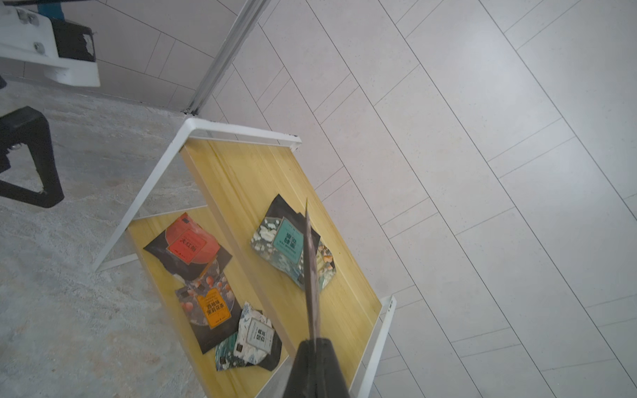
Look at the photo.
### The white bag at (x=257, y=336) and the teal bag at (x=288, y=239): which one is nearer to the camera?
the teal bag

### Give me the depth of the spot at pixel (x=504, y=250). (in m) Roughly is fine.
0.48 m

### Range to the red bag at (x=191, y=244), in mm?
367 mm

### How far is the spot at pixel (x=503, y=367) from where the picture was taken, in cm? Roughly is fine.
50 cm

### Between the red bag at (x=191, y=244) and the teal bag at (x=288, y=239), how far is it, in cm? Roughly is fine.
20 cm

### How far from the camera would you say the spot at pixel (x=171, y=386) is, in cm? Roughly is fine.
38 cm

